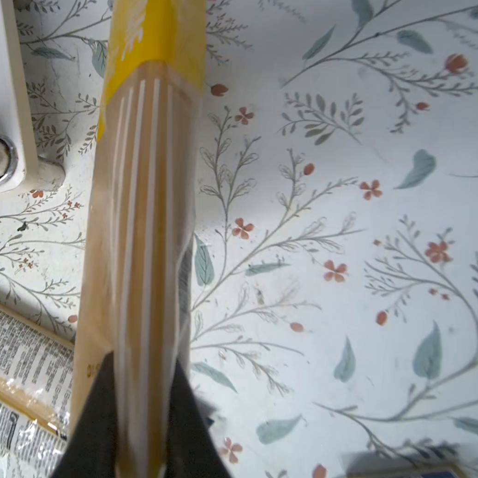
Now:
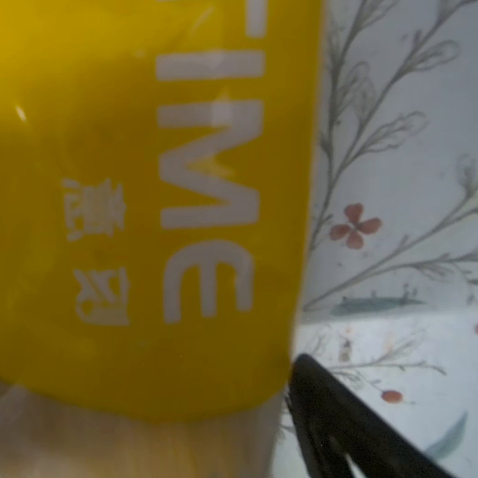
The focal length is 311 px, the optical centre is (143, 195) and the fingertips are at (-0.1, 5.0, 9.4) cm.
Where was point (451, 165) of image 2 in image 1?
[274, 197]
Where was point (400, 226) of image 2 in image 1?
[263, 226]
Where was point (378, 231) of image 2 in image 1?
[253, 229]
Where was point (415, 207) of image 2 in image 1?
[266, 217]
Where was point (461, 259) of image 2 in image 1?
[298, 239]
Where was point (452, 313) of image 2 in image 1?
[307, 269]
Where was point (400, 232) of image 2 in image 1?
[264, 229]
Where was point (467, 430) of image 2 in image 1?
[354, 351]
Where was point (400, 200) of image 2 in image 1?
[258, 214]
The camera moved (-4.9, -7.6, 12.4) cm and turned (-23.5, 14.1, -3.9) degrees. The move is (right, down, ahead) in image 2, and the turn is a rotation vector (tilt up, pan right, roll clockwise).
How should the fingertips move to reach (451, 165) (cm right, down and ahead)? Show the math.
Same point in image 1: (274, 197)
Lens distortion: small
Corrected for the turn = (274, 197) rotated by (23.5, -14.1, 3.9) degrees = (200, 73)
Disparity in x = 200 - 451 = -251 px
Pixels from centre = 200 - 143 = 57 px
Depth = (focal length * move right - pixels from centre * move ahead) / disparity = (311 * (-4.9) - 57 * 12.4) / (-251) = (-1523.9 - 706.8) / (-251) = -2230.7 / (-251) = 8.9 cm
Right of the camera = (x - centre x) * depth / focal length = (451 - 143) * 8.9 / 311 = 8.8 cm
Down from the camera = (y - centre y) * depth / focal length = (165 - 195) * 8.9 / 311 = -0.9 cm
From the fingertips = (right, down, depth) - fingertips = (8.8, -0.9, 8.9) - (-0.1, 5.0, 9.4) = (8.9, -5.9, -0.5) cm
Between the fingers? no
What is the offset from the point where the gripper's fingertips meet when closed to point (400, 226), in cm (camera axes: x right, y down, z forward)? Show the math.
Same point in image 1: (263, 226)
Lens distortion: small
Corrected for the turn = (263, 226) rotated by (23.5, -14.1, 3.9) degrees = (185, 102)
Disparity in x = 185 - 400 = -215 px
Pixels from centre = 185 - 143 = 42 px
Depth = (focal length * move right - pixels from centre * move ahead) / disparity = (311 * (-4.9) - 42 * 12.4) / (-215) = (-1523.9 - 520.8) / (-215) = -2044.7 / (-215) = 9.5 cm
Right of the camera = (x - centre x) * depth / focal length = (400 - 143) * 9.5 / 311 = 7.9 cm
Down from the camera = (y - centre y) * depth / focal length = (226 - 195) * 9.5 / 311 = 0.9 cm
From the fingertips = (right, down, depth) - fingertips = (7.9, 0.9, 9.5) - (-0.1, 5.0, 9.4) = (8.0, -4.1, 0.1) cm
Between the fingers? no
